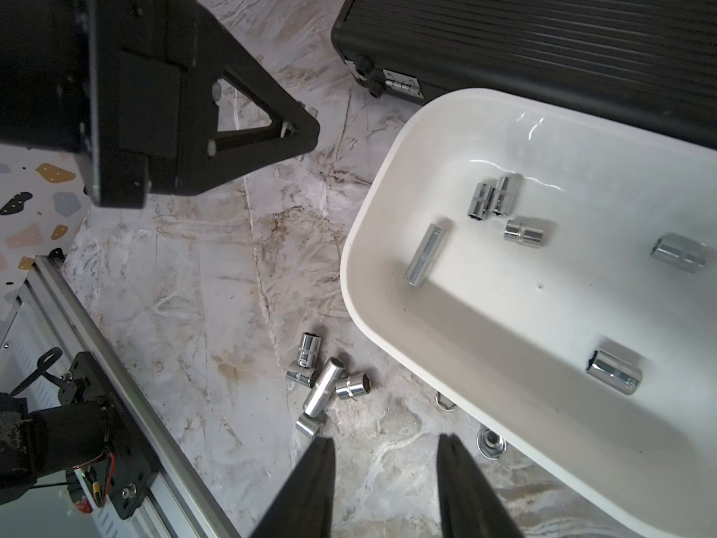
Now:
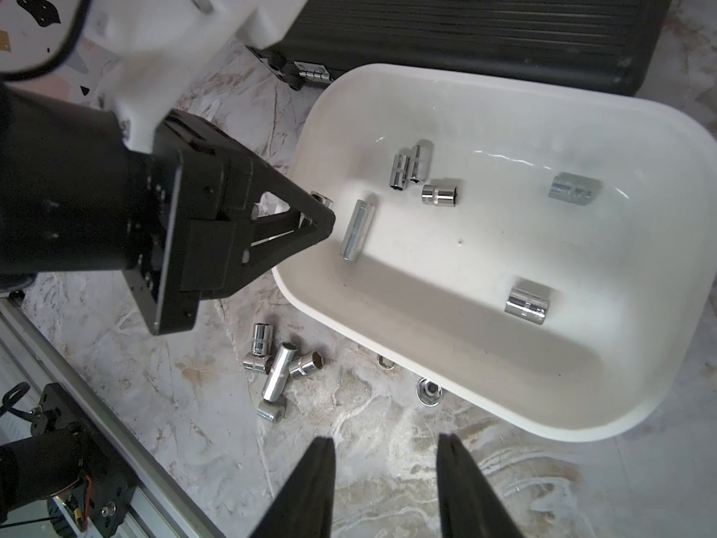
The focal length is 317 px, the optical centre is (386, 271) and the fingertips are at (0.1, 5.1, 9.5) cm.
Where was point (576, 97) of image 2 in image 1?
out of view
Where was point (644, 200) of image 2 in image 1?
out of view
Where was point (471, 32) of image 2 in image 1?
[602, 71]
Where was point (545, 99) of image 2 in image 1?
[677, 157]
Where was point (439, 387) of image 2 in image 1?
[500, 439]
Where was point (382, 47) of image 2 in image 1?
[492, 72]
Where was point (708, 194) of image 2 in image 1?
out of view
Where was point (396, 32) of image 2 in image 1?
[511, 57]
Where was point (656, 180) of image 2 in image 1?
out of view
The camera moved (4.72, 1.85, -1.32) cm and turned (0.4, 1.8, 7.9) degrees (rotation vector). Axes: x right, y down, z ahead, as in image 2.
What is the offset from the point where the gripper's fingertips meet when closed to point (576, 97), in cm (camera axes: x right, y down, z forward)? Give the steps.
In image 1: out of view, so can't triangulate
Depth by eye ≈ 16.6 cm
Right of the camera ≈ 10.0 cm
Down from the camera ≈ -8.5 cm
From the fingertips = (right, down, depth) - fingertips = (10.0, -8.5, 16.6) - (0.1, 5.1, 9.5) = (9.9, -13.6, 7.1) cm
If I closed now, would that point be between the fingertips? no
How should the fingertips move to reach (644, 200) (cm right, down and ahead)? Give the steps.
In image 1: out of view, so can't triangulate
Depth by eye ≈ 19.5 cm
Right of the camera ≈ 15.9 cm
Down from the camera ≈ -4.1 cm
From the fingertips = (right, down, depth) - fingertips = (15.9, -4.1, 19.5) - (0.1, 5.1, 9.5) = (15.8, -9.2, 10.0) cm
If I closed now, would that point be between the fingertips? no
